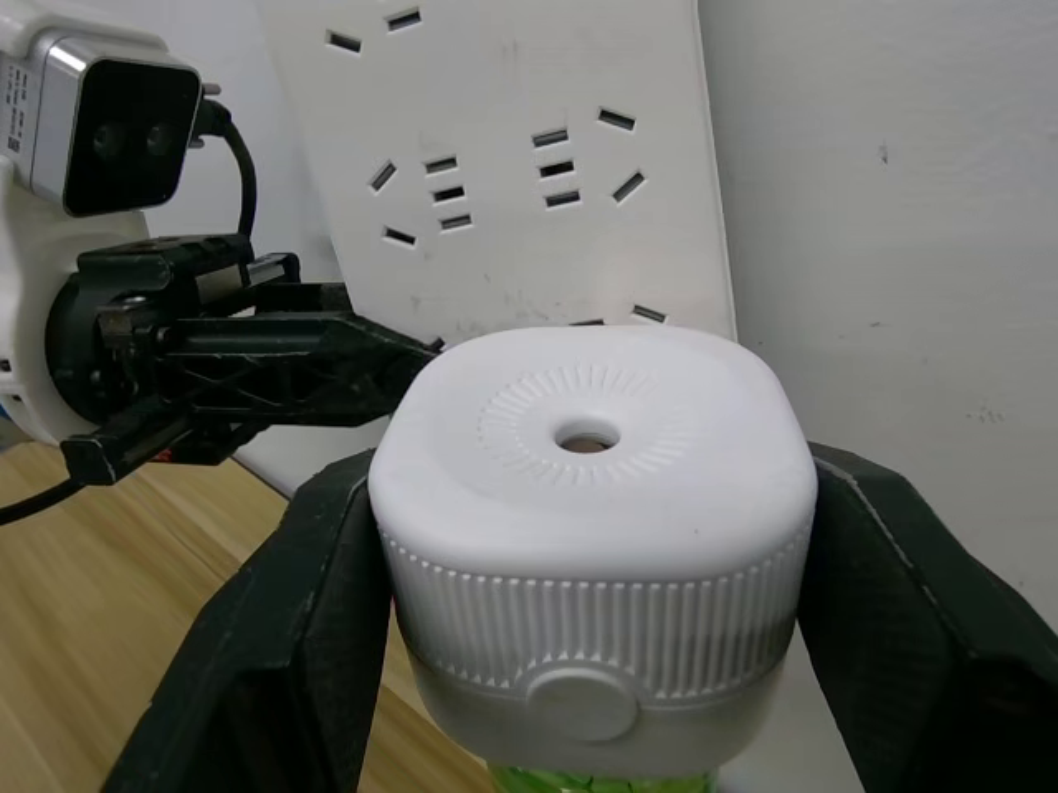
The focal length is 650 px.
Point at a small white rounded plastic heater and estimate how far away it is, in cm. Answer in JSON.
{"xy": [592, 494], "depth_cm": 7.3}
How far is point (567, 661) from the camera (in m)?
0.071
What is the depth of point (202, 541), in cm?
45.2
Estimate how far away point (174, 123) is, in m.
0.169
